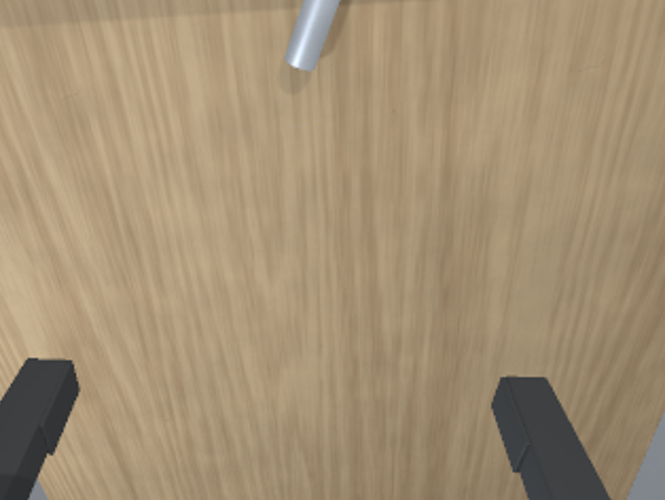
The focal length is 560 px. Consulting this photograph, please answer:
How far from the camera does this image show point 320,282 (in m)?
0.48

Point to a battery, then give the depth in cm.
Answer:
(318, 7), 32.5 cm

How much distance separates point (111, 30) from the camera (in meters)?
0.35

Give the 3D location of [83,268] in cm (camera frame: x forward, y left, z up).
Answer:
(46.2, 21.3, -1.5)

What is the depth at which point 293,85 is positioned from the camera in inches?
14.74

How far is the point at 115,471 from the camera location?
0.63m

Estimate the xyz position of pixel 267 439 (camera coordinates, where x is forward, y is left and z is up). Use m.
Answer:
(0.601, 0.072, -0.197)

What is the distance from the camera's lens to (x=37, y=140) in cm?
39.1

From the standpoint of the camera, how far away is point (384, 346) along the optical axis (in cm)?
52.4

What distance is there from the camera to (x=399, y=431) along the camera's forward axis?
1.955 ft

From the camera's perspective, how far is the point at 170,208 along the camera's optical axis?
42.9 cm
